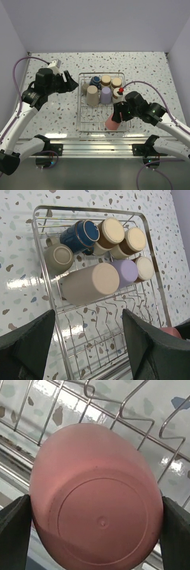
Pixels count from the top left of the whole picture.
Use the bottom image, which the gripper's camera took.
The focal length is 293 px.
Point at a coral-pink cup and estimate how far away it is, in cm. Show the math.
Position in the image: (96, 509)
Endpoints: (31, 510), (159, 490)
Apparent span = √((159 − 31)² + (510 − 490)²) = 130 px
Physical span ≈ 5.5 cm
Depth = focal length × physical span ÷ apparent span = 293 × 5.5 ÷ 130 = 12.4 cm
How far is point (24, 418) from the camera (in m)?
0.320
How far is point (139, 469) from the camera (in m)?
0.119
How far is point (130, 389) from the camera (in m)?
0.275
